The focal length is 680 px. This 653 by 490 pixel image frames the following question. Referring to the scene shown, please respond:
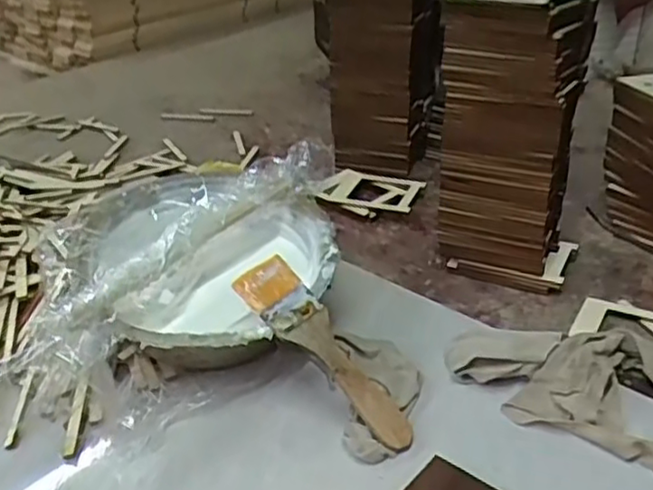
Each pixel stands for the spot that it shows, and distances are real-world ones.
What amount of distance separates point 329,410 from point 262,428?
4.8 centimetres

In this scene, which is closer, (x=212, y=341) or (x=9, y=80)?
(x=212, y=341)

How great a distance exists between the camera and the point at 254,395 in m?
0.476

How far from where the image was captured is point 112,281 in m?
0.448

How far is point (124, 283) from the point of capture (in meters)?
0.450

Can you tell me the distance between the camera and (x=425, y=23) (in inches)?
30.35

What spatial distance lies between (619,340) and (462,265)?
164mm

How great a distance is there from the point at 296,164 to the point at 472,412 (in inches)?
9.43

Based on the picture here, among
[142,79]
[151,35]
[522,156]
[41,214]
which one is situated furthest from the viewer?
[151,35]

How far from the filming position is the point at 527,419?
441mm

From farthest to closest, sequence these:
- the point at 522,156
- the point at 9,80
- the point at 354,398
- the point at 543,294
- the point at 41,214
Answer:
the point at 9,80 > the point at 41,214 > the point at 543,294 > the point at 522,156 > the point at 354,398

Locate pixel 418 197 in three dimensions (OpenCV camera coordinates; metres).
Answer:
(0.103, -0.053, 0.758)

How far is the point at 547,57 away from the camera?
1.596 ft

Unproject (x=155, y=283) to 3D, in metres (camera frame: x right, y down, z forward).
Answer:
(-0.122, 0.027, 0.482)

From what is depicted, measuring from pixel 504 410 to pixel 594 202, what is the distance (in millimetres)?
404

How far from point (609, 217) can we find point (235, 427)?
0.436m

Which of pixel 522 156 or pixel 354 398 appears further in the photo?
pixel 522 156

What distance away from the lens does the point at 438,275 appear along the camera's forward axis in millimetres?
621

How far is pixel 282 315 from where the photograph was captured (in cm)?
44.8

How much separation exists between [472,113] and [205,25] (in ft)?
3.020

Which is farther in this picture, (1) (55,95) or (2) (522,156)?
(1) (55,95)

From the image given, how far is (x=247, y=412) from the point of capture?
1.509ft

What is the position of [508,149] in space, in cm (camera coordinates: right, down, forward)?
(14.4, -7.5, 53.6)
